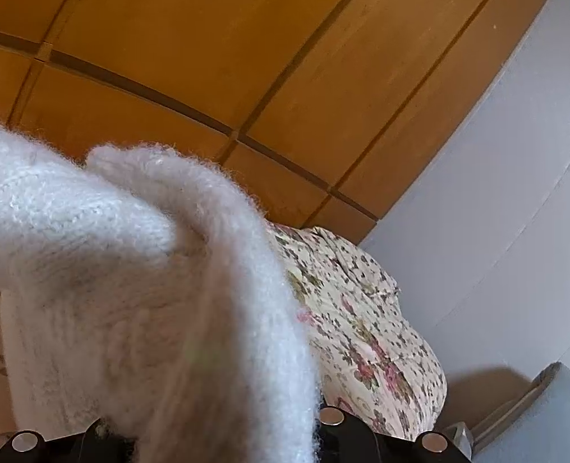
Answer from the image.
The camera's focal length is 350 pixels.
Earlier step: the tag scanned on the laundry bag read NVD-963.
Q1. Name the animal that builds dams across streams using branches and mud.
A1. The beaver.

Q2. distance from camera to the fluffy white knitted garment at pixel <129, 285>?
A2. Roughly 9.0 cm from the viewpoint.

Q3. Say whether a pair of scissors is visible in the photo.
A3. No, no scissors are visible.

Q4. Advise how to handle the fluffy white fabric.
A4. Grip gently and avoid snagging it.

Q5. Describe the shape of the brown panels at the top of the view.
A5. The brown panels are flat and rectangular.

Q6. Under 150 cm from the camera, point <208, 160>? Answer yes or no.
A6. yes

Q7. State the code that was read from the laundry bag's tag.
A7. The laundry bag's tag read NVD-963.

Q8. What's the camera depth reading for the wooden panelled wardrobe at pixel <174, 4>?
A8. Roughly 38.9 cm from the viewpoint.

